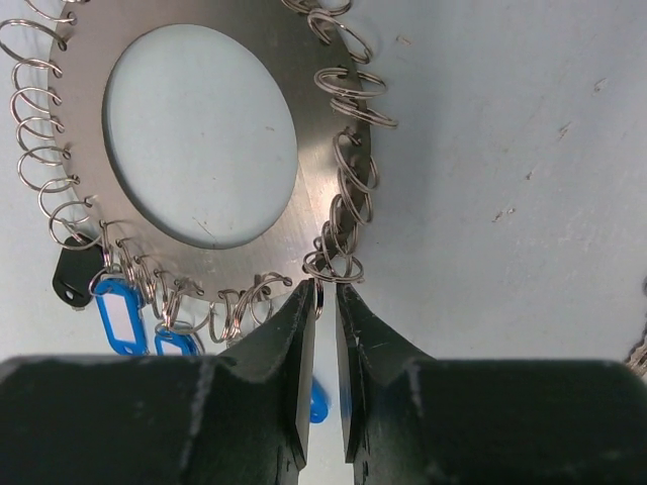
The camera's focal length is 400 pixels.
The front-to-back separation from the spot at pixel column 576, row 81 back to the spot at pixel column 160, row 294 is 7.9 centimeters.
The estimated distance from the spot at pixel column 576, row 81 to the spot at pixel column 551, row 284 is 6.7 centimeters.
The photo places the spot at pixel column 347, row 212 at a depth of 15.0 centimeters.
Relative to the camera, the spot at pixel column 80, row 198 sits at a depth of 18.5 centimeters.
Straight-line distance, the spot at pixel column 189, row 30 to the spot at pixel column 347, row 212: 8.8 centimeters.
